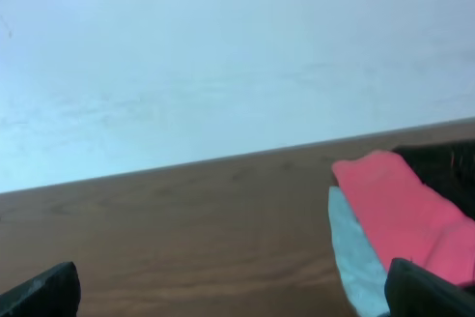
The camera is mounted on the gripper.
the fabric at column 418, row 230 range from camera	348 millimeters.
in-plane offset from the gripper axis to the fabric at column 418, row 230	Right by 209 millimeters / down by 132 millimeters.
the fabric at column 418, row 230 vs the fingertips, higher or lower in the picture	Higher.
